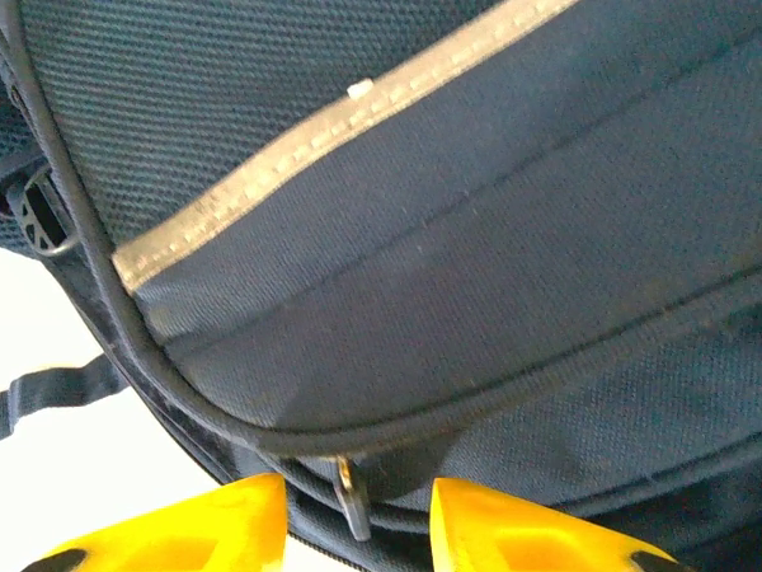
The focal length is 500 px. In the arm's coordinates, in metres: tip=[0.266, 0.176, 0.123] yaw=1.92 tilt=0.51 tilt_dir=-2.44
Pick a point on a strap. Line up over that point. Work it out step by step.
Strap: pixel (27, 407)
Where the gripper would land: (370, 485)
Error right in the image ≈ -0.182 m
Error up in the image ≈ -0.004 m
Image right, in the arm's axes = (cos(yaw), sin(yaw)) = (cos(1.92), sin(1.92)) = (-0.342, 0.940)
Image up, in the arm's axes = (-sin(yaw), cos(yaw)) = (-0.940, -0.342)
Move = error right · image right + error up · image up = -0.182 · (-0.342, 0.940) + (-0.004) · (-0.940, -0.342) = (0.066, -0.170) m
New position = tip + move = (0.266, 0.176) + (0.066, -0.170) = (0.332, 0.006) m
Length of the move = √(0.066² + (-0.170)²) = 0.182 m
Lined up before moving (within 0.02 m)? 0.182 ≥ 0.02, so no
